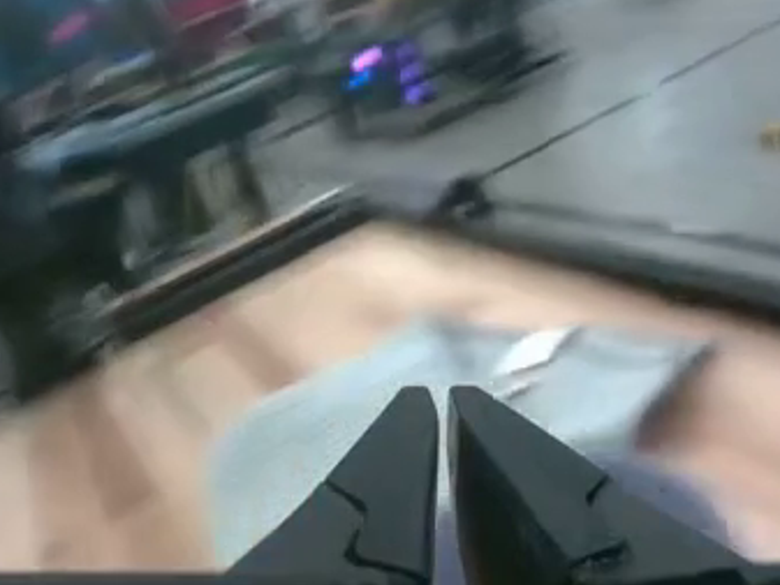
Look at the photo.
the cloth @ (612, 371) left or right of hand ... Right
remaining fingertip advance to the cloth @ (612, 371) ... 0.27 m
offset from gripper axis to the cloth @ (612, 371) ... Right by 0.12 m, then down by 0.13 m
